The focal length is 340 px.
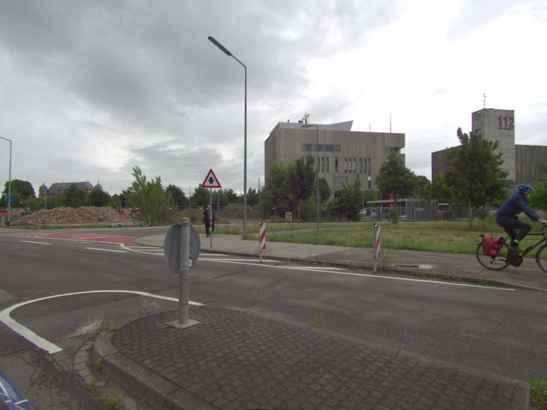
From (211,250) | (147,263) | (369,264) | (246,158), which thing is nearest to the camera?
(369,264)

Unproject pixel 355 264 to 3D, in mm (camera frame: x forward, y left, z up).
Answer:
(9703, -2312, -1648)

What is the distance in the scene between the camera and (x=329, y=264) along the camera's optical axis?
9495mm

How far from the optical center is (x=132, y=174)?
3624 cm

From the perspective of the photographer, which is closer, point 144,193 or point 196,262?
point 196,262

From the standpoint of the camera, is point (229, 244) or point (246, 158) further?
point (229, 244)

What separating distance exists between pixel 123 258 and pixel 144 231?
23.2m

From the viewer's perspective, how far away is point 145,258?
506 inches

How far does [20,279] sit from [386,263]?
381 inches

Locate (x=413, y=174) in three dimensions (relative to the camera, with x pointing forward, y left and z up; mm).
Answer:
(34299, -13838, 2917)

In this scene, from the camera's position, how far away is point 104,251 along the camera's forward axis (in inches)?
594

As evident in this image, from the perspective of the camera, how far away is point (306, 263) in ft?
33.4

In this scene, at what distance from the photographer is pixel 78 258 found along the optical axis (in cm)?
1300

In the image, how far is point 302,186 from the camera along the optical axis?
30.8 metres

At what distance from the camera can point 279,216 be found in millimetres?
46282

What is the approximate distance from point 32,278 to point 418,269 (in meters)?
9.98

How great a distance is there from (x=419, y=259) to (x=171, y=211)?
105 feet

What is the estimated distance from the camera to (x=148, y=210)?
120ft

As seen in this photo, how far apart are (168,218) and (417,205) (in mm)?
37383

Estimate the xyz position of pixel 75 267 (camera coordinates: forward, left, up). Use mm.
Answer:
(10350, 6097, -1866)

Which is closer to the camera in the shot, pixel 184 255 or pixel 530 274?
pixel 530 274

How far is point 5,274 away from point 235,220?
61.9 m

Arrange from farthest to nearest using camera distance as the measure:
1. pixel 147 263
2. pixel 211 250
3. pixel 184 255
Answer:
pixel 211 250
pixel 184 255
pixel 147 263
